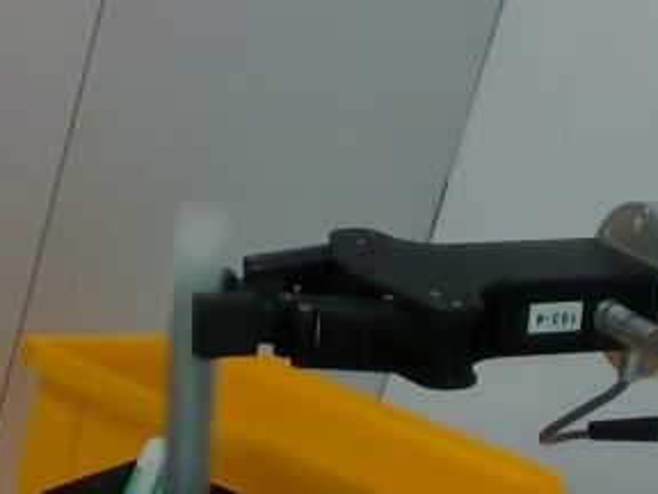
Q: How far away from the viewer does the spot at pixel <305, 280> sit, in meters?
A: About 0.436 meters.
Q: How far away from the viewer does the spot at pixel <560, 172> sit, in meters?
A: About 1.014 meters.
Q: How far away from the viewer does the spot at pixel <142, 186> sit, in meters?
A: About 0.667 meters.
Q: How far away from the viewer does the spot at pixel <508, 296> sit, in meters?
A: About 0.420 meters.
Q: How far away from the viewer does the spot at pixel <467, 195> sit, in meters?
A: About 1.003 meters.
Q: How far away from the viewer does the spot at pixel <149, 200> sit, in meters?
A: About 0.674 meters.
